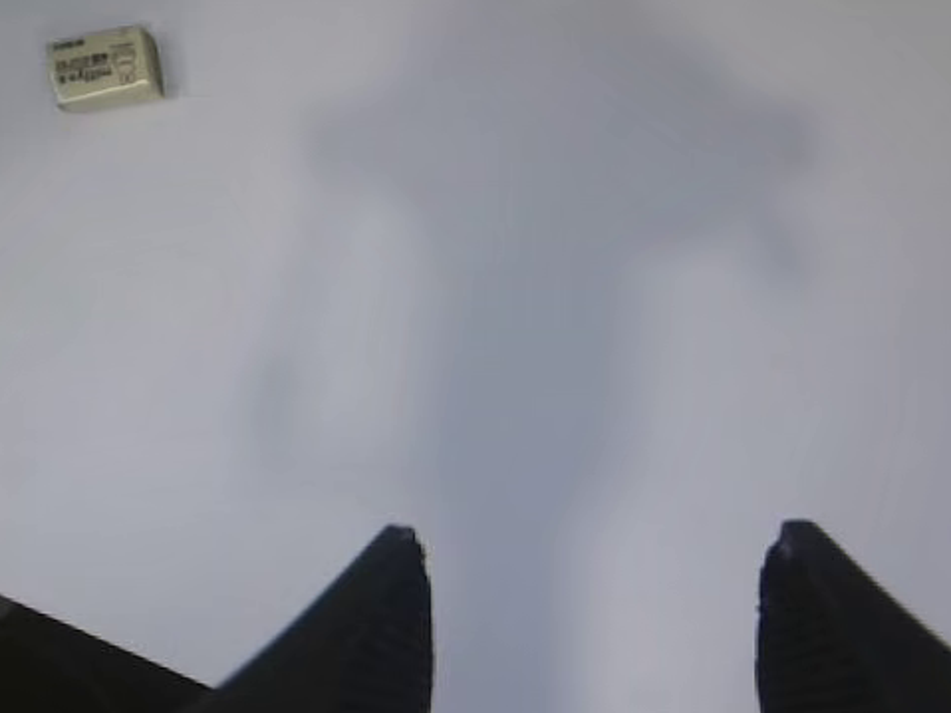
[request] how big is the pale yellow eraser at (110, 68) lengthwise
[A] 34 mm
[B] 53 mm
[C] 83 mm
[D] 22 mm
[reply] A
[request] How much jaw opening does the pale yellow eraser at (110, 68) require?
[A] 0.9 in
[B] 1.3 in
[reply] A
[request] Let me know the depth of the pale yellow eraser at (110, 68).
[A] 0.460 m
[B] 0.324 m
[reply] B
